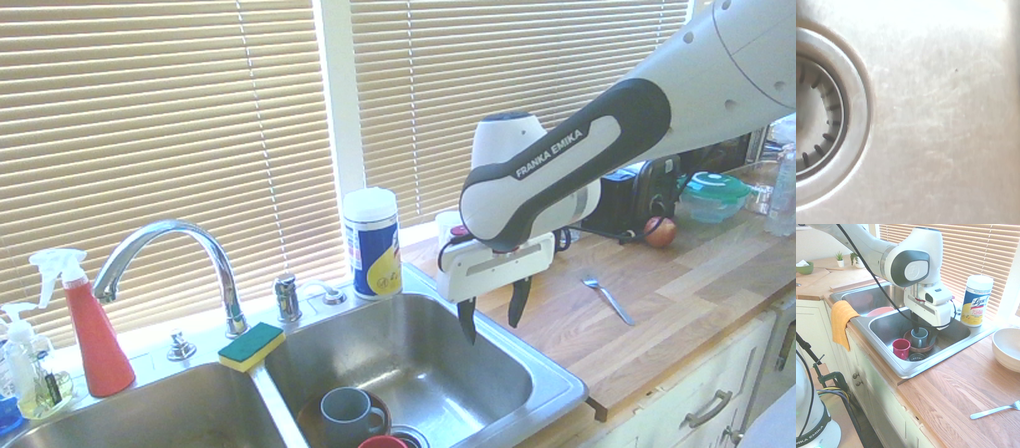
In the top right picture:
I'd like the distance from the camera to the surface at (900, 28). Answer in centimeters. approximately 20.4 centimeters
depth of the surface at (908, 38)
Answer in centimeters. approximately 20.3 centimeters
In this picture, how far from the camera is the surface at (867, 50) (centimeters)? approximately 20.4 centimeters
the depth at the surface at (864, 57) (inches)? approximately 8.0 inches
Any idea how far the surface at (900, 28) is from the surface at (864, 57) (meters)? approximately 0.014 meters
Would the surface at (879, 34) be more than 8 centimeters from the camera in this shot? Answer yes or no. yes
